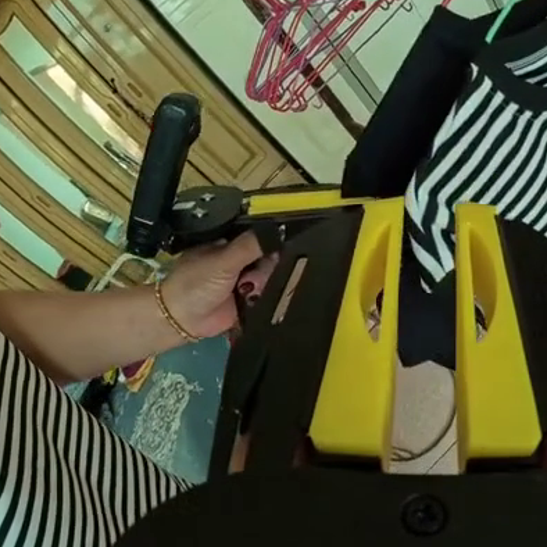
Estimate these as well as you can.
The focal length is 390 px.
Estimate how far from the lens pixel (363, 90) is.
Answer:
Approximately 2.47m
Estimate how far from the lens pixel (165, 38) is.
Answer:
Approximately 2.11m
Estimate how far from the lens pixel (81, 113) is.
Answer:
Approximately 2.24m
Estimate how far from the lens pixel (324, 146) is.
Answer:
Approximately 2.60m
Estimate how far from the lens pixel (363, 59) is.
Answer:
Approximately 2.36m
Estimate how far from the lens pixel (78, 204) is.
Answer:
Approximately 2.52m
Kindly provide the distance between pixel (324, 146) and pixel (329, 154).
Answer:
Approximately 0.08m
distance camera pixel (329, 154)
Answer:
Approximately 2.64m
